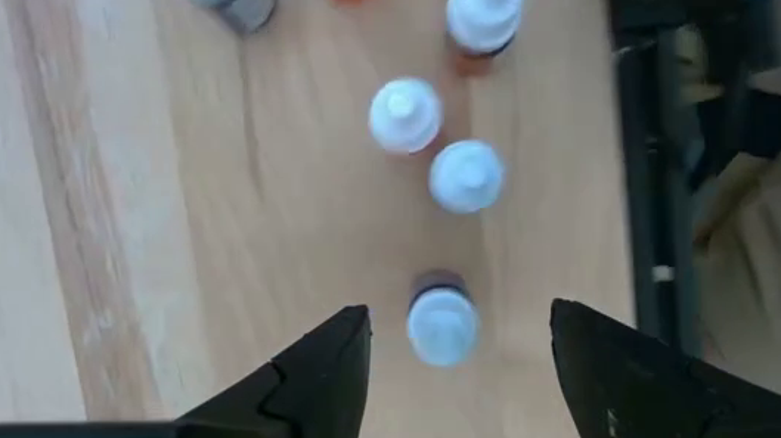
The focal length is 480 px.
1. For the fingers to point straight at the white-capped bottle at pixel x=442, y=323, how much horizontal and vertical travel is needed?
3 millimeters to the left, 3 millimeters down
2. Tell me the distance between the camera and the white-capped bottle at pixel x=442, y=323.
about 112 millimeters
